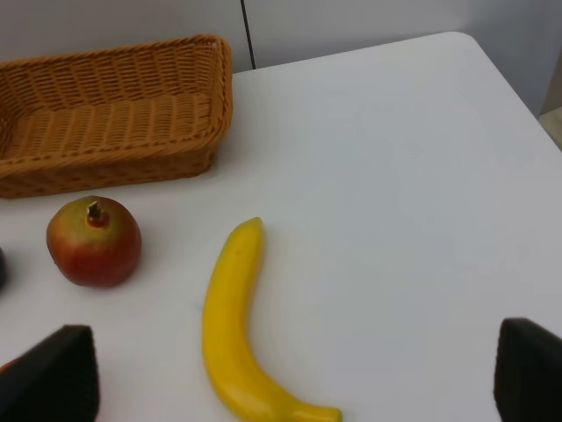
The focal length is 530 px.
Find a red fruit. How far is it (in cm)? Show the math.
Location: (94, 242)
Edges: (93, 196), (93, 286)
Apparent span = 286 - 196 = 90 px
Actual span ~ 7.2 cm
Depth = focal length * actual span / apparent span = 530 * 7.2 / 90 = 42.4 cm
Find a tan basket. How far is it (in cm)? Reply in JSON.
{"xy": [139, 113], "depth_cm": 62.0}
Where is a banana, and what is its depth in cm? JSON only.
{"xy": [247, 390], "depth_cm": 35.6}
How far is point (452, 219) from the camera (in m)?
0.46
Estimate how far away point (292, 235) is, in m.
0.47
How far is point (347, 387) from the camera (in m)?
0.38
